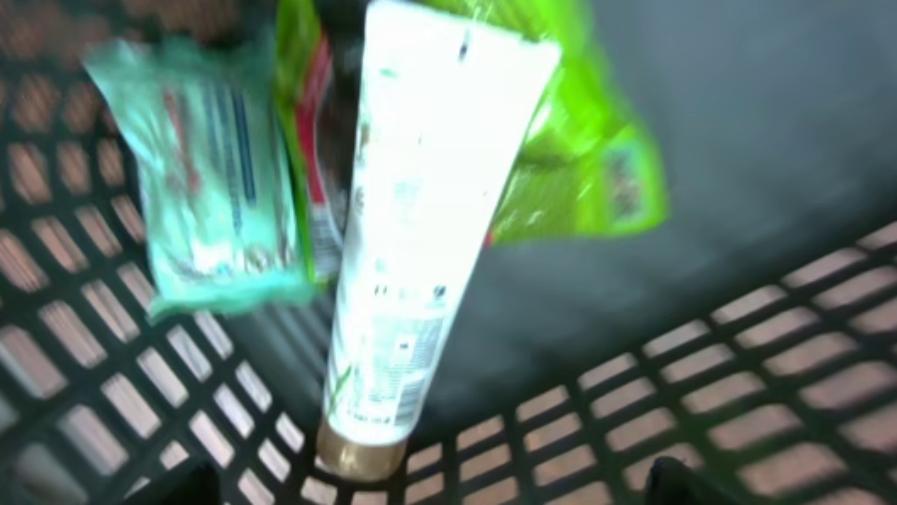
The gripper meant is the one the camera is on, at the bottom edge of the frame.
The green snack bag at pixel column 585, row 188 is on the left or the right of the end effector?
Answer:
right
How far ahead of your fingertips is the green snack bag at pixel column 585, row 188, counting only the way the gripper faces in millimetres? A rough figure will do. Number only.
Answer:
170
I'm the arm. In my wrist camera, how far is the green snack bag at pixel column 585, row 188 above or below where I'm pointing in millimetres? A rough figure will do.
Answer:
up: 6
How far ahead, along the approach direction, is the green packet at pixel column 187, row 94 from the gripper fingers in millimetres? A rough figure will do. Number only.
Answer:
174
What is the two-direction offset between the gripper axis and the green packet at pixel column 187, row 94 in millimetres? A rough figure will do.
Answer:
left: 99, up: 46
